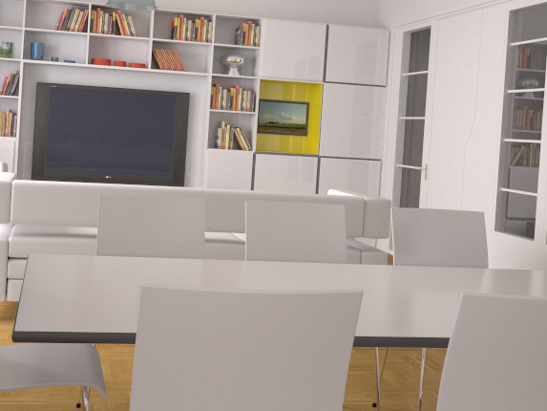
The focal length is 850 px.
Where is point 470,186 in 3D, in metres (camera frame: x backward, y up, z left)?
(-7.66, 0.17, -1.74)

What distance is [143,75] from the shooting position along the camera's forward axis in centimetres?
918

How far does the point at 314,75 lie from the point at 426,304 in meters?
6.79

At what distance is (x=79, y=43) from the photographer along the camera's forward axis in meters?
8.97

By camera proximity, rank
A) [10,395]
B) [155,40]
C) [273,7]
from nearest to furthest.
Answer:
[10,395], [155,40], [273,7]

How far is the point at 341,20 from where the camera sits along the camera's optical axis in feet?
32.1

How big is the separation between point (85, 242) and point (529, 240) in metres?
3.50

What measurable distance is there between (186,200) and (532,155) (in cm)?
387

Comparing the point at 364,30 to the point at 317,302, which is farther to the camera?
the point at 364,30

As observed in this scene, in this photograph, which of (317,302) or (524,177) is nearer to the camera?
(317,302)

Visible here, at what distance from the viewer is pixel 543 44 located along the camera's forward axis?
667 centimetres

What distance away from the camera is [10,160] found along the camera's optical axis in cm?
863

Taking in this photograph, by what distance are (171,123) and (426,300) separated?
21.9 feet

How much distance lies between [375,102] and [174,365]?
8.04m

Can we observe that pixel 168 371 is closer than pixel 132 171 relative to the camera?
Yes

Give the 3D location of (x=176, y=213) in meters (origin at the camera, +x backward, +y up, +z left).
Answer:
(-3.77, -0.04, 0.44)

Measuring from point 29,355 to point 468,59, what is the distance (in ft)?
19.3

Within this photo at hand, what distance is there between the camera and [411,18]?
8.98 metres

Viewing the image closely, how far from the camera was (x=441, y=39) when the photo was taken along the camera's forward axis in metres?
8.29

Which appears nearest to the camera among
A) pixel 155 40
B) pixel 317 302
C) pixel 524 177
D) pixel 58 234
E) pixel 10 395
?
pixel 317 302

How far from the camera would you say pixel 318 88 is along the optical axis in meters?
9.56

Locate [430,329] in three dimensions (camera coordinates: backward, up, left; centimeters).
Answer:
(-245, -34, -44)

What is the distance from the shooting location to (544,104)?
6562 mm
